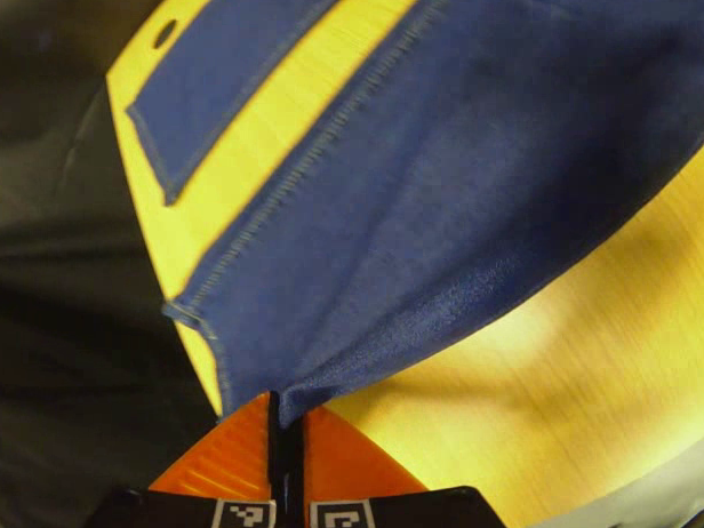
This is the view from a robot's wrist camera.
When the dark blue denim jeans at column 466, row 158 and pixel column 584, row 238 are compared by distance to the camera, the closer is pixel column 584, row 238.
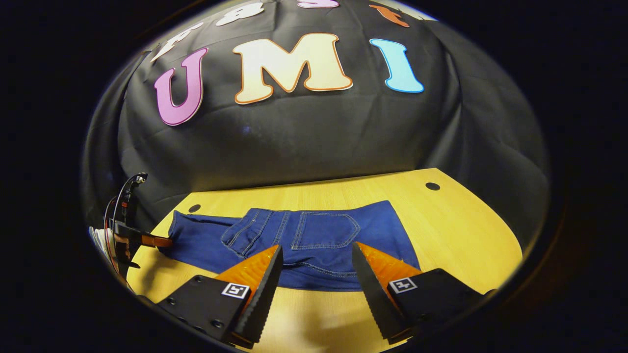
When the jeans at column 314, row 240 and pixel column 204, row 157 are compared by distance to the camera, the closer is the jeans at column 314, row 240.
